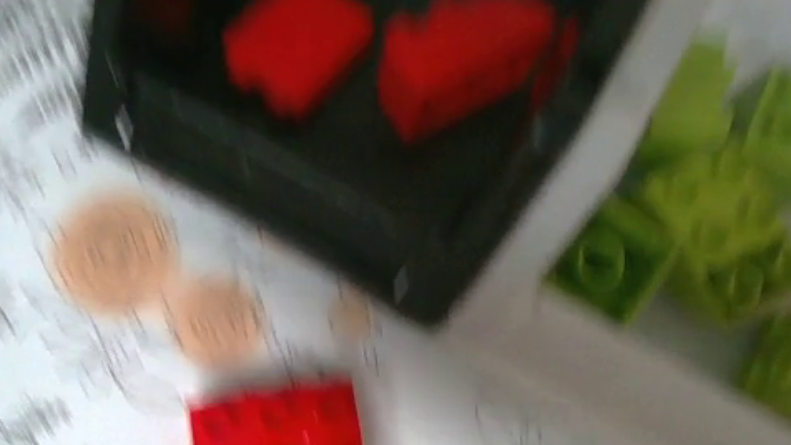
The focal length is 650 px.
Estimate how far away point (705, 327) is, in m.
0.201
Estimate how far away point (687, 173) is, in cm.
19.1
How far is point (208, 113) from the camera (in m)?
0.173
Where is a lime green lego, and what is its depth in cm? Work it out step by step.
Pixel: (785, 132)
Edges: (782, 70), (782, 201)
Size in pixels = 201 - 70 = 131 px
Physical size ≈ 4.0 cm
Depth = focal length × physical size / size in pixels = 650 × 4.0 / 131 = 19.8 cm
